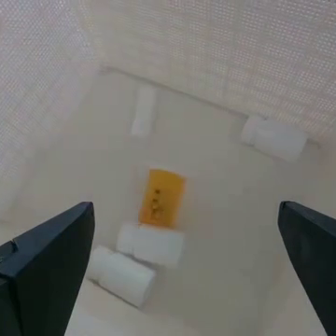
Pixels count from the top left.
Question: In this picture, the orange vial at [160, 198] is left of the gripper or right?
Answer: Left

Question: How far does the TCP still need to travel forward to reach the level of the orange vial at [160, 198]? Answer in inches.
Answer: ~9.0 in

